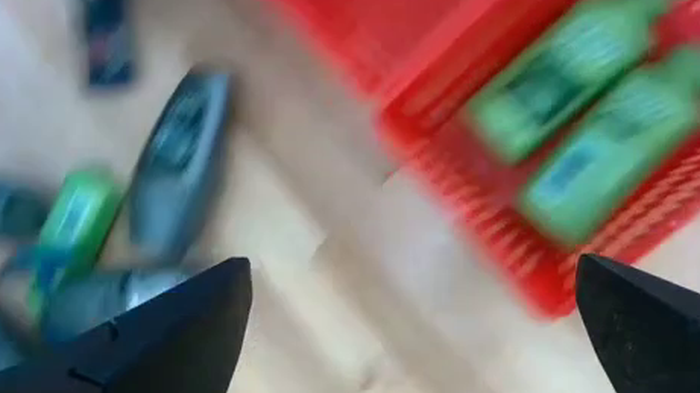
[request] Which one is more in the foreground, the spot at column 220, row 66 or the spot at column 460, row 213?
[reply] the spot at column 460, row 213
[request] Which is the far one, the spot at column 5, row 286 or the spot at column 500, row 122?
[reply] My answer is the spot at column 5, row 286.
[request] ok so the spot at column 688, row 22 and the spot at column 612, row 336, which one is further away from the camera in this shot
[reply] The farther one is the spot at column 688, row 22.
